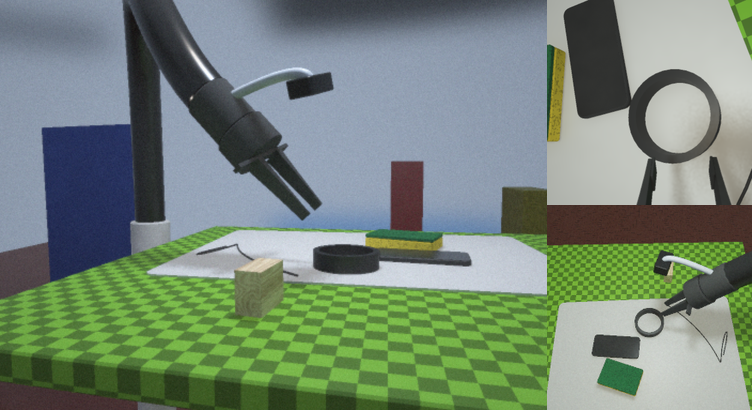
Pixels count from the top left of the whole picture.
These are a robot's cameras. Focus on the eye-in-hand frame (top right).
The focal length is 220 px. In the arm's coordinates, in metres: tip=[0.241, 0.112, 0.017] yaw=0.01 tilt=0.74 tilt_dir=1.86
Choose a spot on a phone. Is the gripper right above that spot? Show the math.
Phone: pixel (596, 57)
Where the gripper would land if it went straight down: (700, 154)
Gap right in the image ≈ -0.119 m
Gap up in the image ≈ 0.114 m
Image right, in the arm's axes = (cos(yaw), sin(yaw)) = (cos(0.01), sin(0.01)) = (1.000, 0.010)
Image up, in the arm's axes = (-sin(yaw), cos(yaw)) = (-0.010, 1.000)
Move = gap right × image right + gap up × image up = -0.119 × (1.000, 0.010) + 0.114 × (-0.010, 1.000) = (-0.120, 0.113) m
New position = tip + move = (0.241, 0.112) + (-0.120, 0.113) = (0.121, 0.225) m
Length of the move = √((-0.120)² + 0.113²) = 0.165 m
Lined up (within 0.02 m)? 0.165 ≥ 0.02, so no
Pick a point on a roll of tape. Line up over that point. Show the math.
Roll of tape: pixel (644, 101)
Where the gripper would land if it went straight down: (700, 154)
Gap right in the image ≈ -0.057 m
Gap up in the image ≈ 0.058 m
Image right, in the arm's axes = (cos(yaw), sin(yaw)) = (cos(0.01), sin(0.01)) = (1.000, 0.010)
Image up, in the arm's axes = (-sin(yaw), cos(yaw)) = (-0.010, 1.000)
Move = gap right × image right + gap up × image up = -0.057 × (1.000, 0.010) + 0.058 × (-0.010, 1.000) = (-0.058, 0.057) m
New position = tip + move = (0.241, 0.112) + (-0.058, 0.057) = (0.183, 0.169) m
Length of the move = √((-0.058)² + 0.057²) = 0.081 m
Lined up to begin with (within 0.02 m)? 0.081 ≥ 0.02, so no
